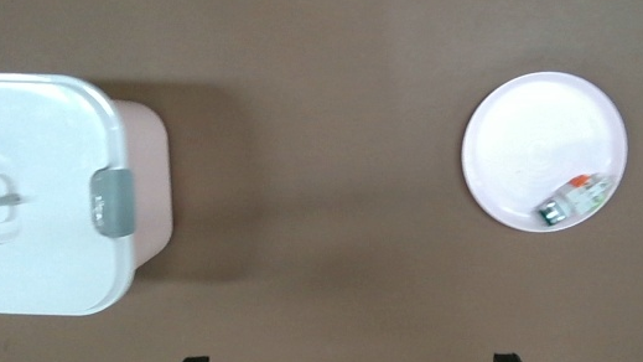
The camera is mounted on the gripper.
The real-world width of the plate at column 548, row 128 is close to 18.8 cm.
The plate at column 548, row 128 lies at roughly 56.0 cm from the camera.
